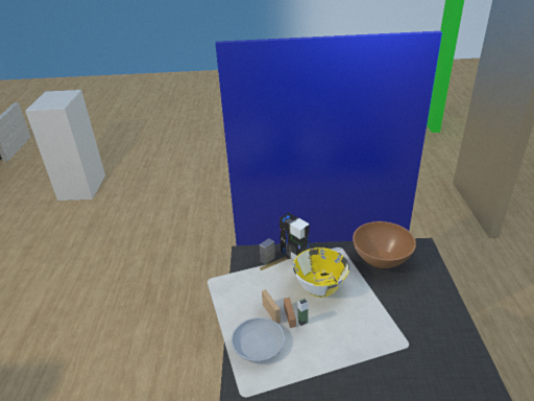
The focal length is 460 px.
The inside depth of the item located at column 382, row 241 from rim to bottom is 66 millimeters.
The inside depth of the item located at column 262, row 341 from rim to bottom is 18 millimeters.
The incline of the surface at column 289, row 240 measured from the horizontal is 90°.
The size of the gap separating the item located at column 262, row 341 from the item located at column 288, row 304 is 25 millimeters.
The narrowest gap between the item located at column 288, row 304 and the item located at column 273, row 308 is 18 millimeters.
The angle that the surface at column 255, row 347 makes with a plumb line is 90°.
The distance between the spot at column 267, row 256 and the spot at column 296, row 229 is 119 millimeters.
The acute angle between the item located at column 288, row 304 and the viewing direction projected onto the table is 8°.
